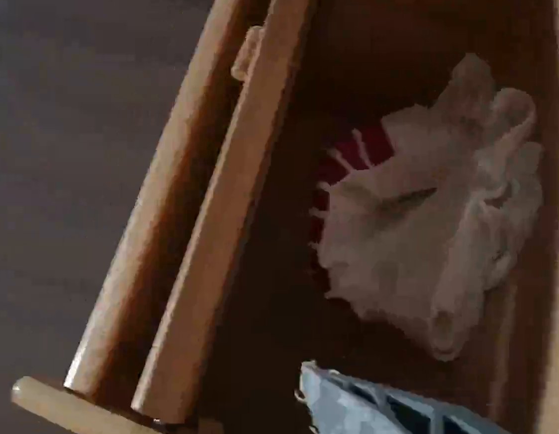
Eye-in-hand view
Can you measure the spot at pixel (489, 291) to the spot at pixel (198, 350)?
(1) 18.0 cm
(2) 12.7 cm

(1) 18.0 cm

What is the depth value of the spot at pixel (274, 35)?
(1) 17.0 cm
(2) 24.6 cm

(2) 24.6 cm

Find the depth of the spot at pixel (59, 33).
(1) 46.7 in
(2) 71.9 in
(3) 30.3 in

(1) 46.7 in

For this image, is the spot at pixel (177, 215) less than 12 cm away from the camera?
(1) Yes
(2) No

(2) No

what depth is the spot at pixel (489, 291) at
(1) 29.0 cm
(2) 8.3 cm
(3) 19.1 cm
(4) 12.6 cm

(1) 29.0 cm

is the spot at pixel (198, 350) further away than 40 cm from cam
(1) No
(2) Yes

(1) No

